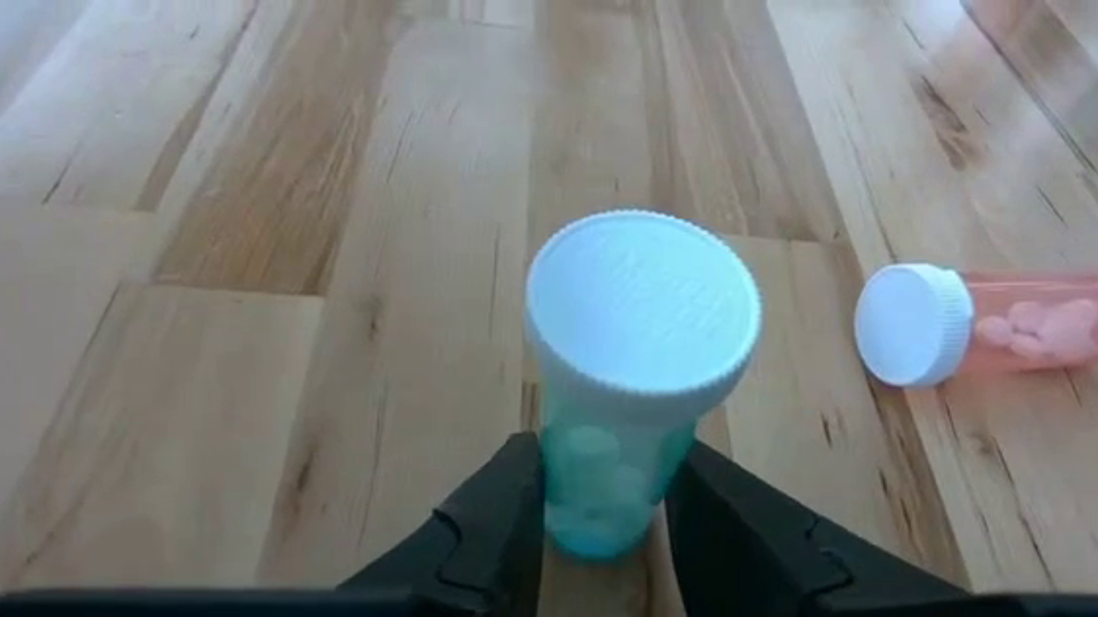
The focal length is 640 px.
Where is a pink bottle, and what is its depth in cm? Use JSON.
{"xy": [950, 323], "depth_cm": 12.6}
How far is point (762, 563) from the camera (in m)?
0.068
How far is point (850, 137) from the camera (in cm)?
19.8
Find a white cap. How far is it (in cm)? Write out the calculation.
Position in the image: (641, 289)
Opposite edges: (528, 312), (760, 323)
Size in pixels = √((760 − 528)² + (323 − 312)²) = 232 px
Real size ≈ 2.5 cm
Distance from the camera = focal length × real size ÷ size in pixels = 640 × 2.5 ÷ 232 = 6.9 cm
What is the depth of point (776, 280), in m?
0.159
